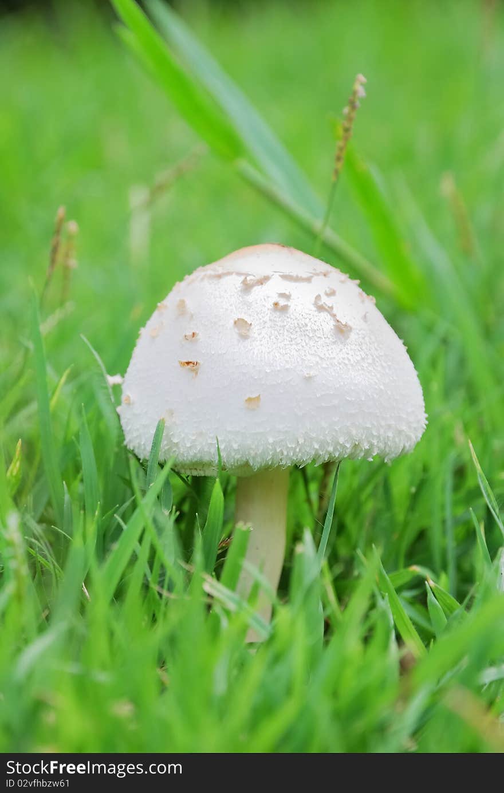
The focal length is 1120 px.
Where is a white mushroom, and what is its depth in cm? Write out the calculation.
Pixel: (269, 384)
Endpoints: (123, 399), (412, 368)
Size in pixels = √((412 − 123)² + (399 − 368)²) = 291 px
Actual size ≈ 8.4 cm
Depth = focal length × actual size / size in pixels = 1120 × 8.4 / 291 = 32.3 cm
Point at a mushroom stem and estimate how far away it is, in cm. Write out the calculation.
Pixel: (263, 529)
Endpoints: (255, 639), (265, 471)
Size in pixels = √((265 − 255)² + (639 − 471)²) = 168 px
Actual size ≈ 5.4 cm
Depth = focal length × actual size / size in pixels = 1120 × 5.4 / 168 = 36.0 cm
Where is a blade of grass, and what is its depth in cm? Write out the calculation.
Pixel: (46, 416)
Endpoints: (33, 290), (59, 524)
Size in pixels = √((59 − 33)² + (524 − 290)²) = 235 px
Actual size ≈ 7.2 cm
Depth = focal length × actual size / size in pixels = 1120 × 7.2 / 235 = 34.3 cm
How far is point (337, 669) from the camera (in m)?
0.272
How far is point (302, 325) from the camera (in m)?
0.323
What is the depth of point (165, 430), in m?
0.321
